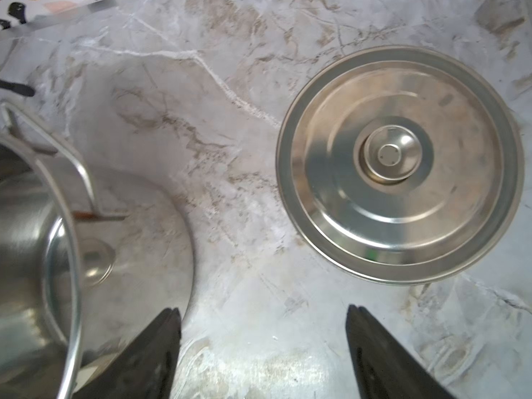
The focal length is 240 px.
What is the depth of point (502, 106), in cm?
27.0
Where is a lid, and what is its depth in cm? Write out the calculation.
Position in the image: (399, 160)
Opposite edges: (334, 263), (465, 66)
Span in pixels = sqrt((465 - 334)^2 + (263 - 66)^2) = 237 px
Real span ≈ 26.4 cm
Depth = focal length * real span / span in pixels = 240 * 26.4 / 237 = 26.7 cm
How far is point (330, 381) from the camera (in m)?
0.27
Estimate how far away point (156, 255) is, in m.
0.25
